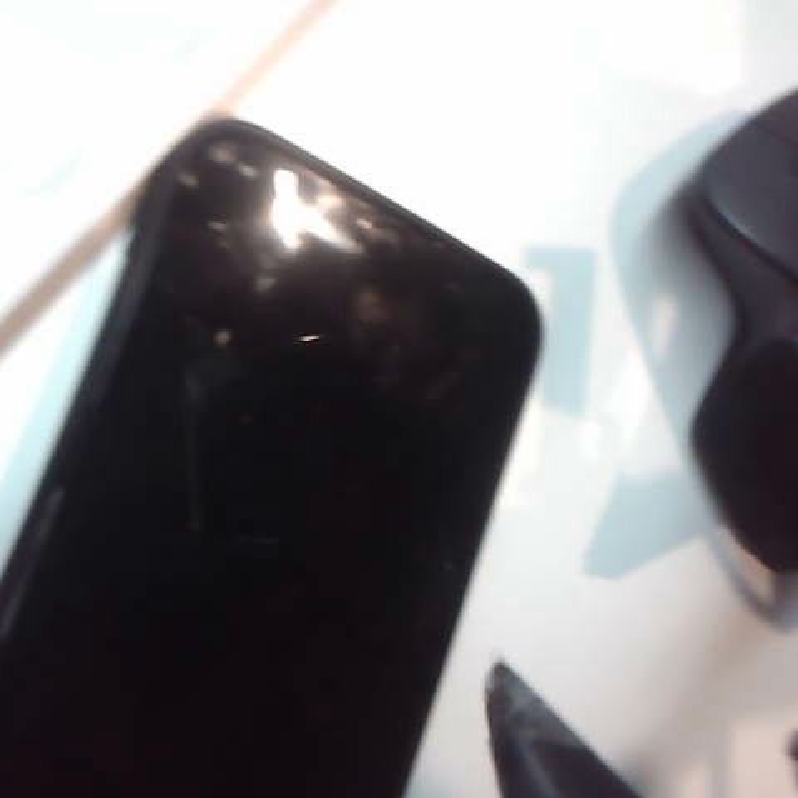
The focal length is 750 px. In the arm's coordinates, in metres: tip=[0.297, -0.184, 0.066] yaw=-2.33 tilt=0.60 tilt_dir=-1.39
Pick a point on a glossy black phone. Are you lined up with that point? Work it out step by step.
Glossy black phone: at (221, 615)
Where the gripper would land if lowered straight down: (164, 623)
Offset right in the picture ≈ 0.011 m
Offset up in the picture ≈ 0.000 m
Picture right, in the arm's axes = (cos(yaw), sin(yaw)) = (cos(-2.33), sin(-2.33)) = (-0.688, -0.725)
Picture up, in the arm's axes = (-sin(yaw), cos(yaw)) = (0.725, -0.688)
Move = offset right × picture right + offset up × picture up = 0.011 × (-0.688, -0.725) + 0.000 × (0.725, -0.688) = (-0.008, -0.008) m
New position = tip + move = (0.297, -0.184) + (-0.008, -0.008) = (0.289, -0.192) m
Length of the move = √((-0.008)² + (-0.008)²) = 0.011 m
Lined up (within 0.02 m)? 0.011 < 0.02, so yes
